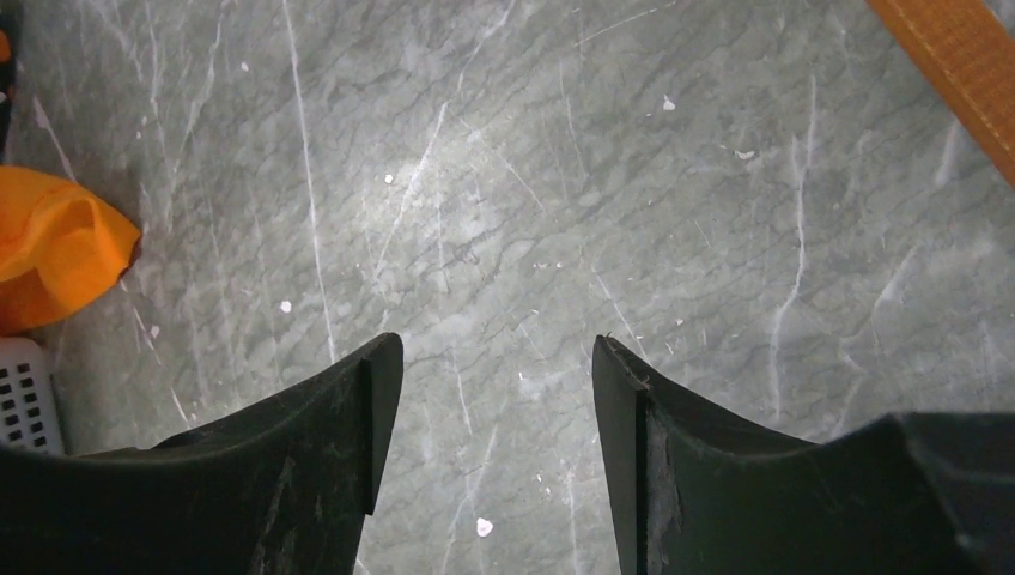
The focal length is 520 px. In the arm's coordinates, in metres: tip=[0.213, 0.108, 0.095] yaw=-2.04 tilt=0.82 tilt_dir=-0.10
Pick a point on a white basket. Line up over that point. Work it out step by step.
White basket: pixel (30, 424)
Where the gripper would land: (576, 303)
Error right in the picture ≈ -0.373 m
Error up in the picture ≈ -0.102 m
Picture right, in the arm's axes = (cos(yaw), sin(yaw)) = (cos(-2.04), sin(-2.04)) = (-0.452, -0.892)
Picture up, in the arm's axes = (-sin(yaw), cos(yaw)) = (0.892, -0.452)
Move = error right × picture right + error up × picture up = -0.373 × (-0.452, -0.892) + (-0.102) × (0.892, -0.452) = (0.078, 0.379) m
Target = tip + move = (0.213, 0.108) + (0.078, 0.379) = (0.291, 0.487) m
Length of the move = √(0.078² + 0.379²) = 0.387 m
Lined up already (within 0.02 m)? 0.387 ≥ 0.02, so no
